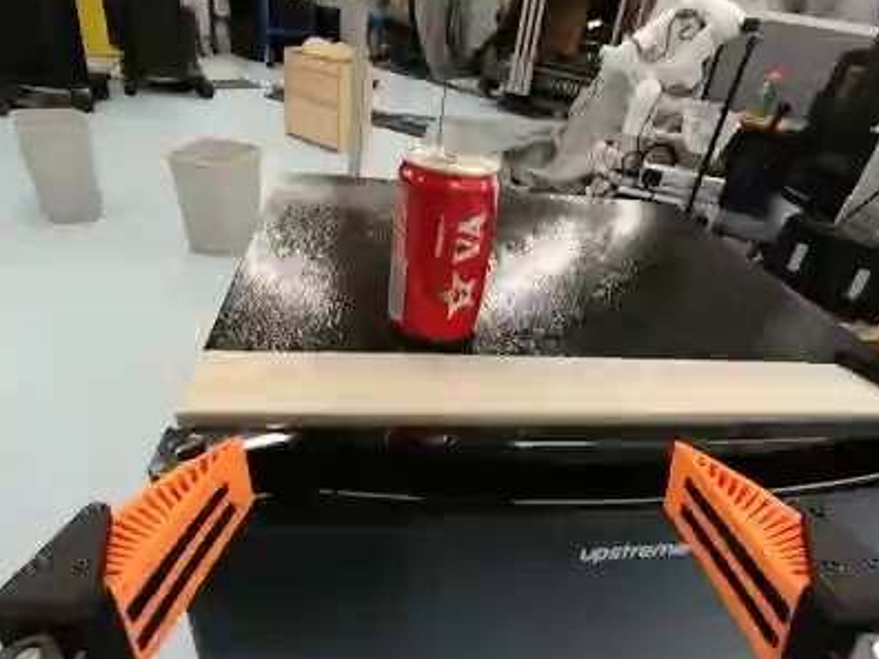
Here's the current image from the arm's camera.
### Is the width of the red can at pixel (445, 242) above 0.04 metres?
Yes

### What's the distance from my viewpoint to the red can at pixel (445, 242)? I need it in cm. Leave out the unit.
30.2

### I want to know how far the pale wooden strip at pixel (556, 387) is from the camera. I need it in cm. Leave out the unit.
30.5

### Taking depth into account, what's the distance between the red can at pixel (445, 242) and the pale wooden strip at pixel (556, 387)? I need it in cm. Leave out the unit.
10.4

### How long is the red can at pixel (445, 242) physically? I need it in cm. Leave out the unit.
11.2

